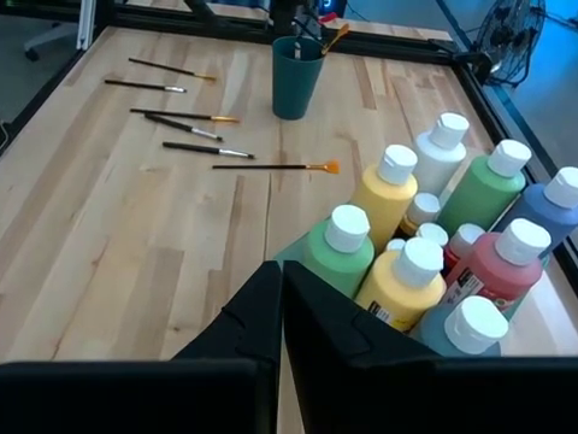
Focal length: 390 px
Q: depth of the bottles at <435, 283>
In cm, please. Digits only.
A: 27.2
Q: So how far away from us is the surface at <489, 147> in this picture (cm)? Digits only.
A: 65.7
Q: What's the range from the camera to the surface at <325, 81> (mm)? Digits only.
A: 728
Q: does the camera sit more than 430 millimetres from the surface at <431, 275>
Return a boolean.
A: False
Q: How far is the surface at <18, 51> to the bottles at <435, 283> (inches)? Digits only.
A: 108.7
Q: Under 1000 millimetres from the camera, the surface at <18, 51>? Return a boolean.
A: False
